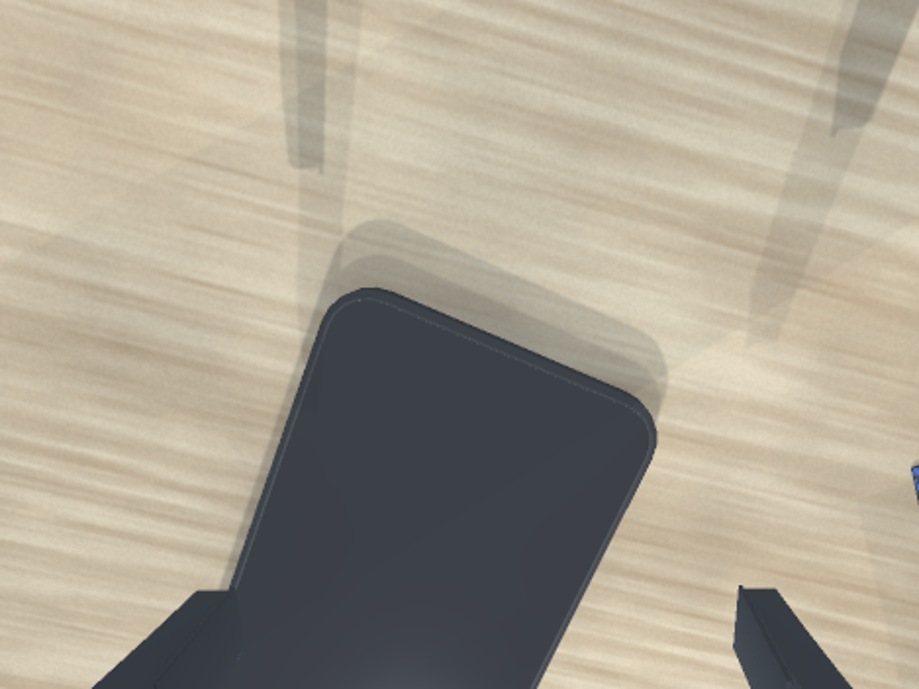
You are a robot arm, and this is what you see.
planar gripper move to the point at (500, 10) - right 0.00 meters, up 0.10 meters
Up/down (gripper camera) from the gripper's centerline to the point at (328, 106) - up
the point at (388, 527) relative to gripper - left 0.02 meters, up 0.00 meters, forward 0.04 meters
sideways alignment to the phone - left 0.02 meters
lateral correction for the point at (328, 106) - left 0.03 meters
